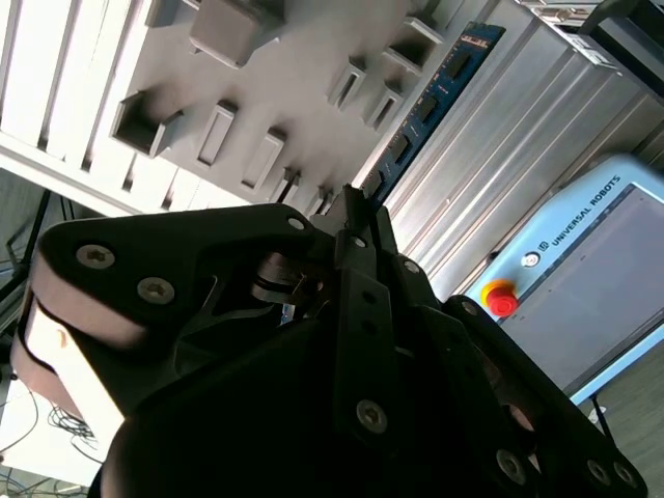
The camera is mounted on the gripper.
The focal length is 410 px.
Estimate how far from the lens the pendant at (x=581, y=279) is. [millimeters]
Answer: About 422 millimeters.
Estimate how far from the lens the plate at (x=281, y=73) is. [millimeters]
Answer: About 338 millimeters.
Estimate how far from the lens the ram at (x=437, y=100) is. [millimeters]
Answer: About 152 millimeters.
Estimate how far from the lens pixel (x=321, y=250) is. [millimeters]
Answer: About 123 millimeters.
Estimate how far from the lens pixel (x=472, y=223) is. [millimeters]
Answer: About 418 millimeters.
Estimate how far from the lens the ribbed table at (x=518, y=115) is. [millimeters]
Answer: About 363 millimeters.
